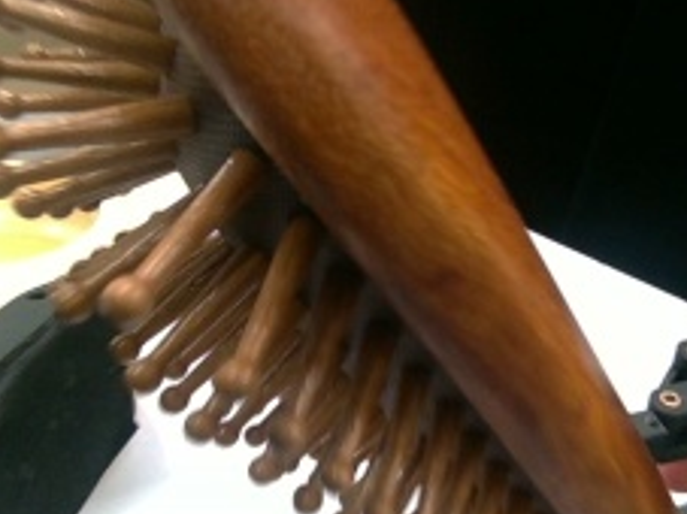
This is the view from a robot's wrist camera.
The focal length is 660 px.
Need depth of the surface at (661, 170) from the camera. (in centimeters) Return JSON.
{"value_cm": 107.0}

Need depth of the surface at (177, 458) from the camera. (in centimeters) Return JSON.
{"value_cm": 27.2}

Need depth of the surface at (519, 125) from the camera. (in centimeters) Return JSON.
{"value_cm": 117.0}

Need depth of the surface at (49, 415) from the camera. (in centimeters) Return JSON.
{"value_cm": 7.4}

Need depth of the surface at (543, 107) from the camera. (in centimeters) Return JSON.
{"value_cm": 114.2}

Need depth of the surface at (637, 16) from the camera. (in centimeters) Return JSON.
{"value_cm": 103.7}

